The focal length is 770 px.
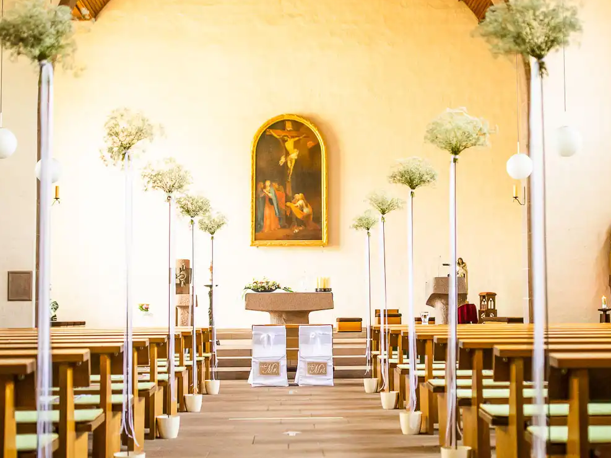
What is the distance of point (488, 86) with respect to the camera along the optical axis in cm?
1305

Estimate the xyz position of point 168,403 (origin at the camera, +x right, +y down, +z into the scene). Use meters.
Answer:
(-0.99, 1.26, 5.48)

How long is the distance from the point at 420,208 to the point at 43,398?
10.7m

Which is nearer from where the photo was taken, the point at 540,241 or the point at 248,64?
the point at 540,241

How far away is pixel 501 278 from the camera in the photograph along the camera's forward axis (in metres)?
12.7

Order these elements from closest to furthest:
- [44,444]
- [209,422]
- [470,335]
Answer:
[44,444] → [470,335] → [209,422]

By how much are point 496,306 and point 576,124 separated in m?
3.50

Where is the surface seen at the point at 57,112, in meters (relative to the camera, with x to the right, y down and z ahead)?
(-4.15, -1.95, 12.73)

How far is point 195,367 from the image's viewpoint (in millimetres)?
7097

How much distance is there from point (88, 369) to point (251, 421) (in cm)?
270

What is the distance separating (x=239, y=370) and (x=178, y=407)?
294 cm

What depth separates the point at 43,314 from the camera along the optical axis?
2601 millimetres

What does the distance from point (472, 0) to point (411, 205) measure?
8412 millimetres

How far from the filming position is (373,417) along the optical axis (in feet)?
19.7

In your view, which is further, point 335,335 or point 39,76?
point 335,335

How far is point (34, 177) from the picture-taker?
9870 mm

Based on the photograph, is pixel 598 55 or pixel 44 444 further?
pixel 598 55

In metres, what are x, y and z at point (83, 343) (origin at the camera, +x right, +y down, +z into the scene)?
(-1.12, 0.58, 3.82)

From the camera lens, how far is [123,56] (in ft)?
42.5

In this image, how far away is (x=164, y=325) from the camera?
40.9ft

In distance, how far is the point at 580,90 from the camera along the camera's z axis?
10355 millimetres

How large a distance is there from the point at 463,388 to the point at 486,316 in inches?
299

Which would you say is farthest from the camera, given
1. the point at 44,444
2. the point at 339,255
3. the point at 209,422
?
the point at 339,255
